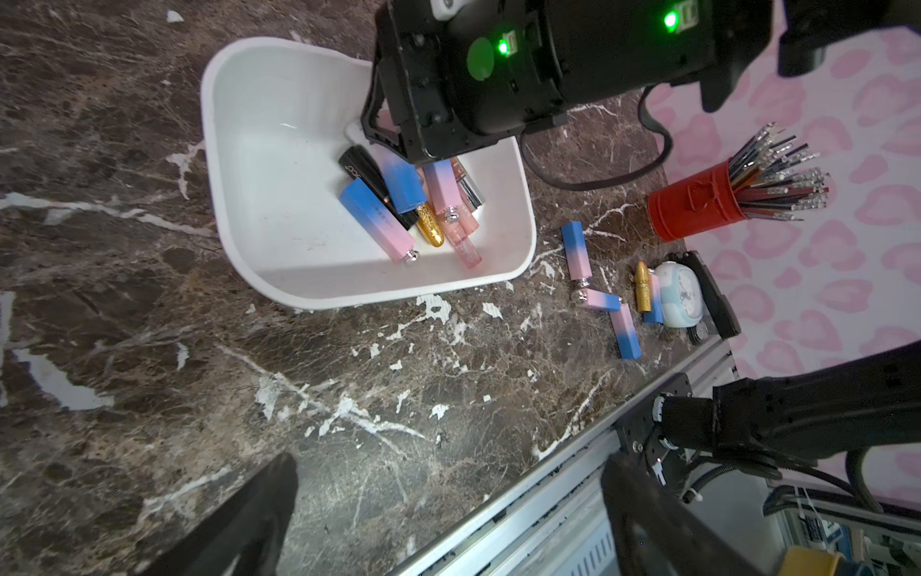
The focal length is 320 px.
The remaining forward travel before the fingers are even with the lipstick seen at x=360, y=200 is 20 centimetres.
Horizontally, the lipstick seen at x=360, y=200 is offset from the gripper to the left.
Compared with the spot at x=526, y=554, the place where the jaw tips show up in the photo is higher.
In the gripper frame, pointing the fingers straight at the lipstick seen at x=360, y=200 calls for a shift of 7 centimetres left and 3 centimetres up.
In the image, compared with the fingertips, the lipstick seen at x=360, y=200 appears higher.
